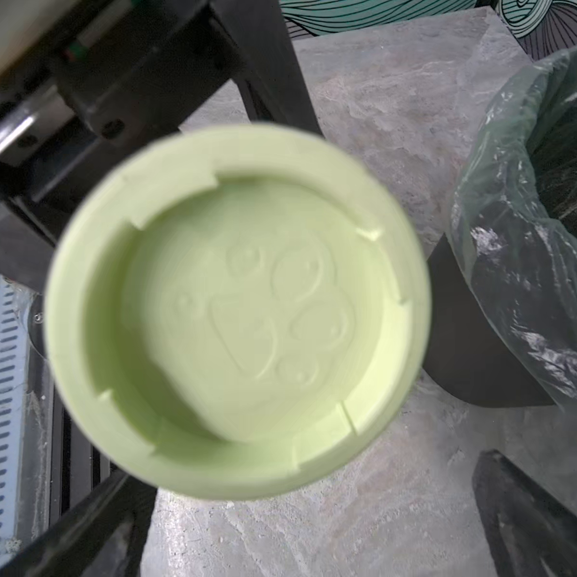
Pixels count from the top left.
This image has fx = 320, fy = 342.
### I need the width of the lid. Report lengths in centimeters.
7.6

